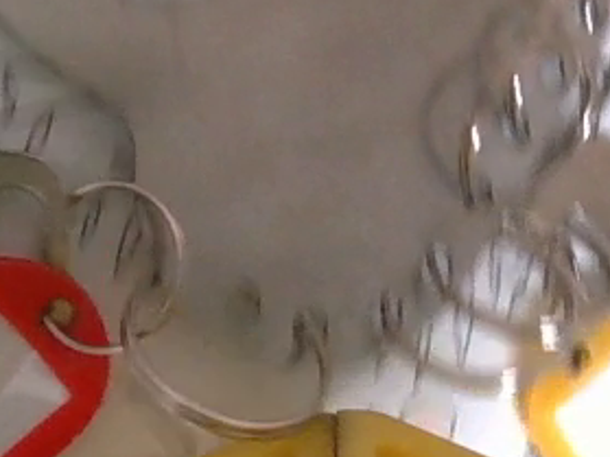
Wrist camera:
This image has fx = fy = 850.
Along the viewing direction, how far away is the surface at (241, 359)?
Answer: 101 millimeters.
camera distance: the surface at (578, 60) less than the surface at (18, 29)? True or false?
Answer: False.
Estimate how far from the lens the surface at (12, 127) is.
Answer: 90 millimeters.
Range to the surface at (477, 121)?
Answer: 110 millimeters.
